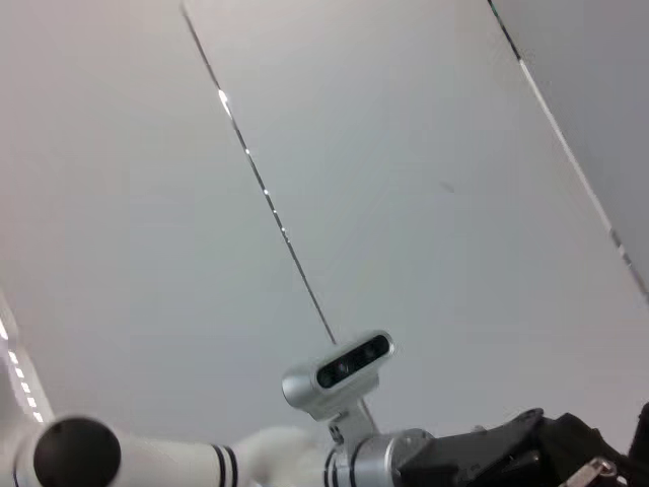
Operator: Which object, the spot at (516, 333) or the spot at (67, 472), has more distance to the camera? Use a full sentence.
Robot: Of the pair the spot at (516, 333) and the spot at (67, 472), the one farther out is the spot at (516, 333).
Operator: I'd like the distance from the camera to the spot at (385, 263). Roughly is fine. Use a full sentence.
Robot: The spot at (385, 263) has a depth from the camera of 83 centimetres.
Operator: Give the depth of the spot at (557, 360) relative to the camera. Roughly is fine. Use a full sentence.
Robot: The z-distance from the camera to the spot at (557, 360) is 81 centimetres.
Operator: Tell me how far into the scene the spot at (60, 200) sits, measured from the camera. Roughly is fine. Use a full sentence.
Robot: The camera sees the spot at (60, 200) at a depth of 83 centimetres.
